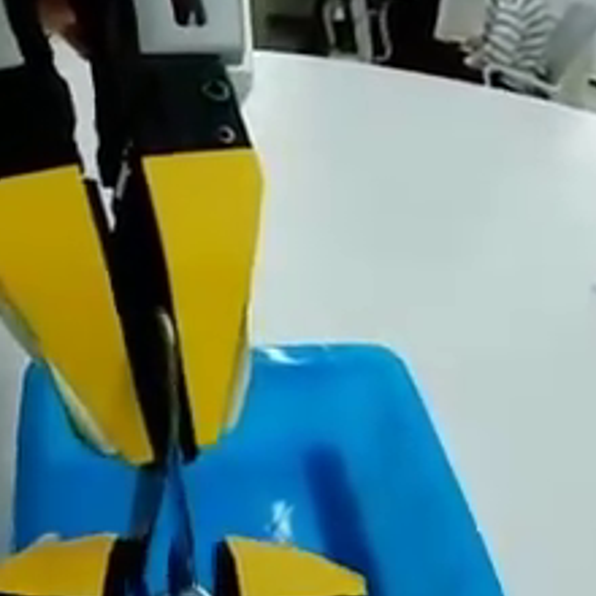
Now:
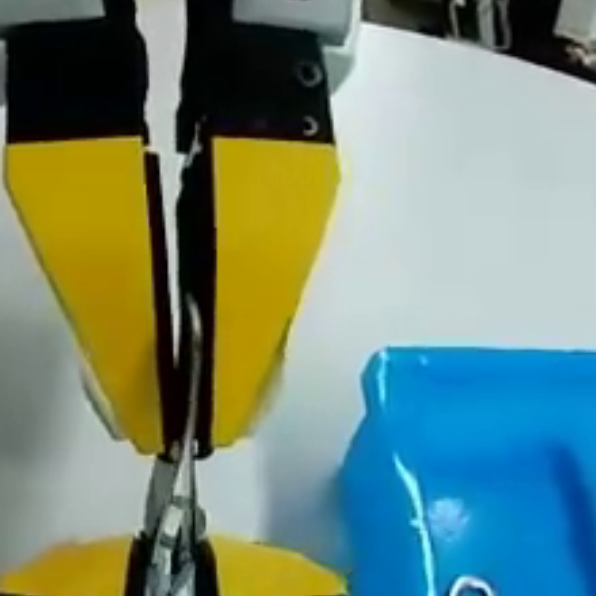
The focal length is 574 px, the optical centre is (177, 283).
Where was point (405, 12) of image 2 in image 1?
[283, 33]
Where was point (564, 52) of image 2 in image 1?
[447, 55]
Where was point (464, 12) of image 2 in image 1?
[343, 26]
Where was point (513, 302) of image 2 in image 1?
[282, 310]
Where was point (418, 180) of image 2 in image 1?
hidden
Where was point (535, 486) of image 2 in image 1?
[273, 505]
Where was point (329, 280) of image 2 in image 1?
hidden
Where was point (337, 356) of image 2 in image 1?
hidden
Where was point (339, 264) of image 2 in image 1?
hidden
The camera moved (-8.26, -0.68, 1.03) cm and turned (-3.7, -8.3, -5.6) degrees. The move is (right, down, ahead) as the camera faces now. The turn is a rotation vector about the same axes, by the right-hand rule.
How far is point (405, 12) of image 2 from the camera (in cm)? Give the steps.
Match in image 1: (283, 33)
Lens distortion: too large to triangulate
Depth: about 240.1 cm
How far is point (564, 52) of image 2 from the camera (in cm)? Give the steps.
Match in image 1: (447, 55)
Lens distortion: too large to triangulate
Depth: about 166.7 cm
